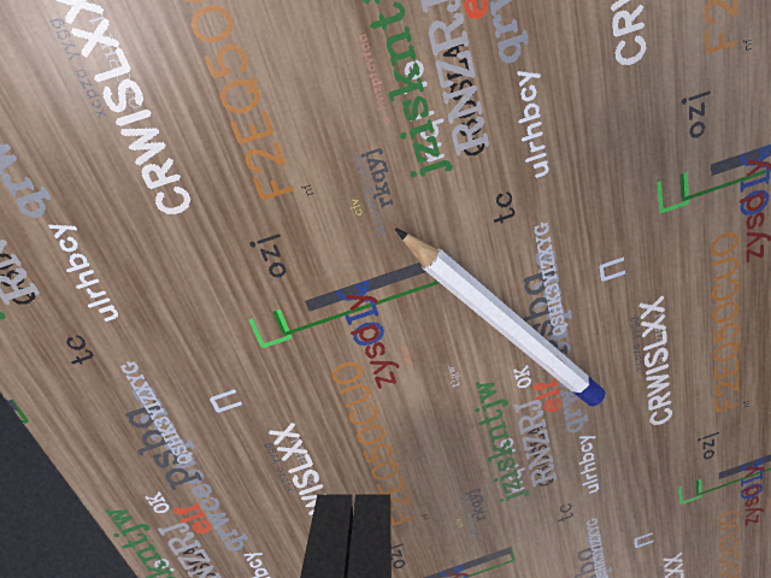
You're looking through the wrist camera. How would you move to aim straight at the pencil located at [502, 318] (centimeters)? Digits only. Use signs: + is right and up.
[5.1, 3.7]
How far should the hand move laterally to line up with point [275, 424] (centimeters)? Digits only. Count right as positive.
-3.5
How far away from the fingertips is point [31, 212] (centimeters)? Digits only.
13.5
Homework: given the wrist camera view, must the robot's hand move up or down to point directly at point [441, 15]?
up
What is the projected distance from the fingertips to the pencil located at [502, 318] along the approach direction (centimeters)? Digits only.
6.3
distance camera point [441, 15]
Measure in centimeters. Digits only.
15.9
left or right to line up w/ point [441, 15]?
right
